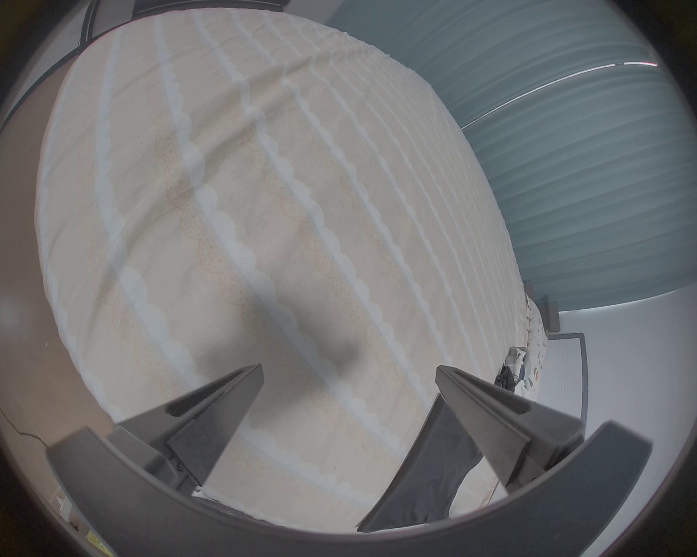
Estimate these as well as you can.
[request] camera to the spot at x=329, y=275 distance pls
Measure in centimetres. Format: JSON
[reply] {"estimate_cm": 16.8}
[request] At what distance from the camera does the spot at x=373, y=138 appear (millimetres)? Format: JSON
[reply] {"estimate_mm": 244}
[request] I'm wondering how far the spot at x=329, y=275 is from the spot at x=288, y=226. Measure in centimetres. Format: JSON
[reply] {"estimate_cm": 5.6}
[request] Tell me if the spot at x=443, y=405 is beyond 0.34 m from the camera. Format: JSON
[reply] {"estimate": false}
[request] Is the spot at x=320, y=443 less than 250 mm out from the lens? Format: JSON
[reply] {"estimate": true}
